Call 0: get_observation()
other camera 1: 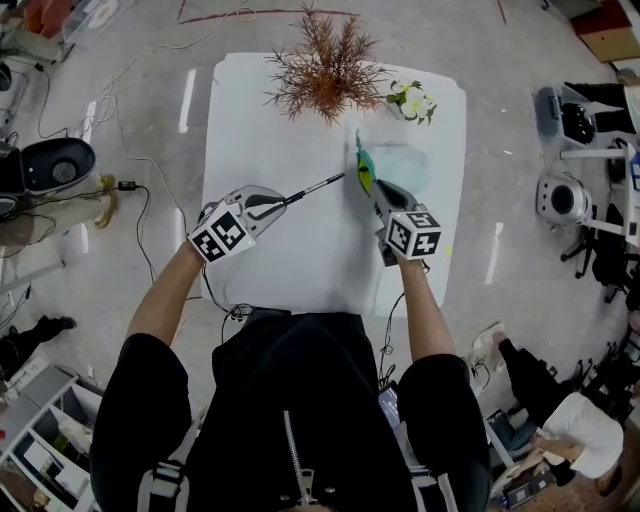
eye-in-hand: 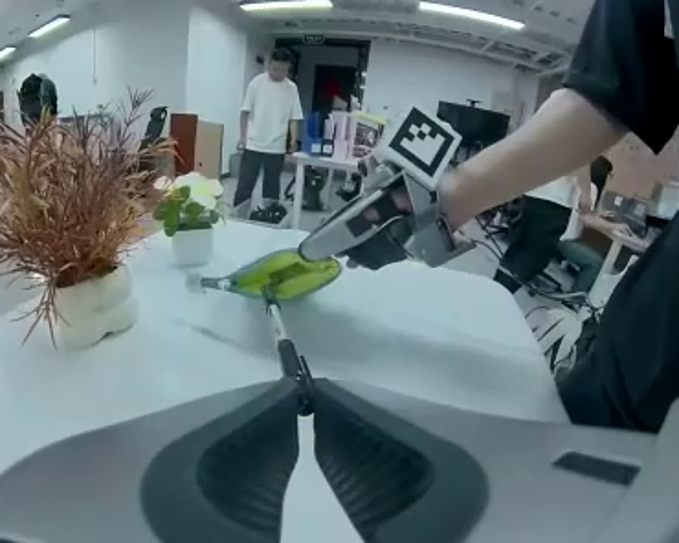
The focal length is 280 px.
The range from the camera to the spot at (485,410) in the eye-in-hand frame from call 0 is 27.7 cm.
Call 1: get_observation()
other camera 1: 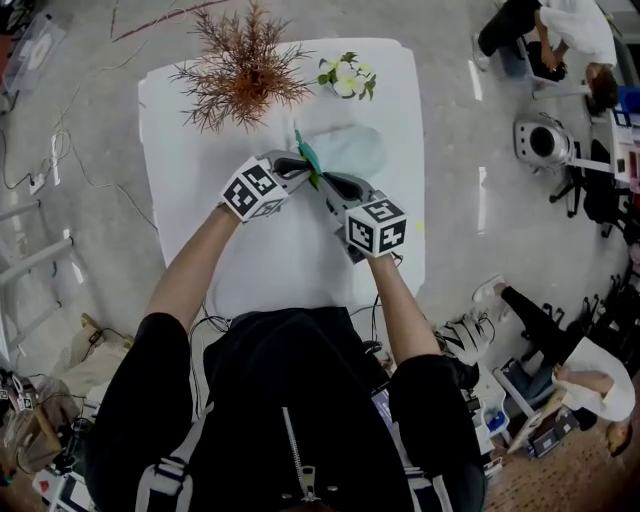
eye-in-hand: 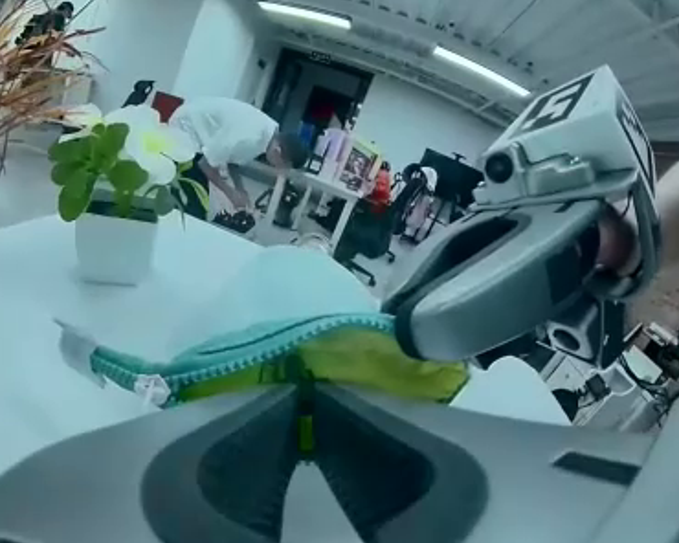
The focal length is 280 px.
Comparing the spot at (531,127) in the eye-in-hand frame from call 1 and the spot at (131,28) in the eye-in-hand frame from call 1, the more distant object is the spot at (131,28) in the eye-in-hand frame from call 1.
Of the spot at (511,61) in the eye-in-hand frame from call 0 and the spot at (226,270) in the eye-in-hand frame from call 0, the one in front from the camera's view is the spot at (226,270) in the eye-in-hand frame from call 0.
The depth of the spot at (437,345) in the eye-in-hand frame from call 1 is 9.4 cm.
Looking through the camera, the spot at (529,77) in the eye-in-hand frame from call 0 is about 366.0 cm away.
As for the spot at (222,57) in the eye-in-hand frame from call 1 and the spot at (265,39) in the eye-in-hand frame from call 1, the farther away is the spot at (265,39) in the eye-in-hand frame from call 1.
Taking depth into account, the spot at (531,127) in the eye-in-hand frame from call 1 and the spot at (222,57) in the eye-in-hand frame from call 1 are 388.1 cm apart.
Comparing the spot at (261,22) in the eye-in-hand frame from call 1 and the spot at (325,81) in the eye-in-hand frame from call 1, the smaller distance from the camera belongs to the spot at (261,22) in the eye-in-hand frame from call 1.
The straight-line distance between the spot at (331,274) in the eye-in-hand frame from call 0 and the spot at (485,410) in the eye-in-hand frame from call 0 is 22.8 cm.
